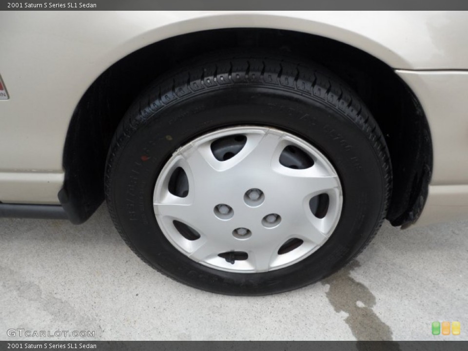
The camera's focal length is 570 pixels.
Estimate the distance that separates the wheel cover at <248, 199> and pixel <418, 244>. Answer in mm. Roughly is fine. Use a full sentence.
The estimated distance from pixel <418, 244> to the wheel cover at <248, 199> is 565 millimetres.
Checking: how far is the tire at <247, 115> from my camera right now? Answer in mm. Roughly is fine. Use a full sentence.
Seen from the camera, the tire at <247, 115> lies at a depth of 1091 millimetres.
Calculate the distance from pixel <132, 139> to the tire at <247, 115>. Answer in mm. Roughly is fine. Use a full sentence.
The vector from pixel <132, 139> to the tire at <247, 115> has a length of 235 millimetres.
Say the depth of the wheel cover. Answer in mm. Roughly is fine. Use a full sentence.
The estimated depth of the wheel cover from the camera is 1181 millimetres.
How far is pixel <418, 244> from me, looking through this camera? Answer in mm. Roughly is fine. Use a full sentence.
Looking through the camera, pixel <418, 244> is about 1489 millimetres away.
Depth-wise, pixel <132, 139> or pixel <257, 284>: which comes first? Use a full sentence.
Looking at pixel <132, 139> and pixel <257, 284>, what sits nearer the lens is pixel <132, 139>.
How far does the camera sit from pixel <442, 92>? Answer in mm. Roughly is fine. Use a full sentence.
Pixel <442, 92> lies at roughly 1040 millimetres from the camera.
